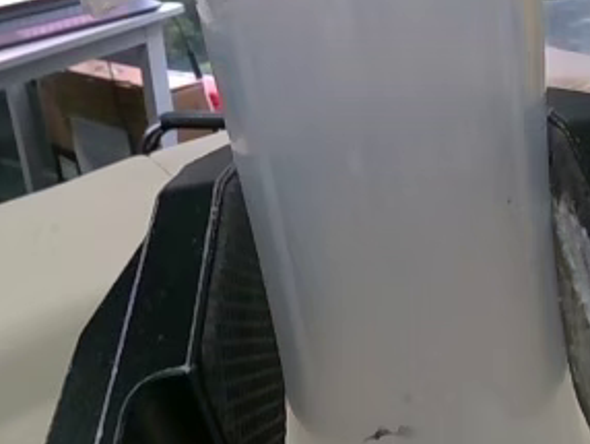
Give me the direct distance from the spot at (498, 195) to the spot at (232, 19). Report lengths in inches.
1.2 inches.
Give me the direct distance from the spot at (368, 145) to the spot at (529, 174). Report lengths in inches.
0.7 inches.
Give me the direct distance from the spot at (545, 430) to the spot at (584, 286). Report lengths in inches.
0.8 inches.
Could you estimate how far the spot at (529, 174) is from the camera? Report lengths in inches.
3.1 inches.
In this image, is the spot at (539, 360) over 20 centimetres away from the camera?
Nope.
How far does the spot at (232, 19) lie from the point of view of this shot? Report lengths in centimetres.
7.4 centimetres.
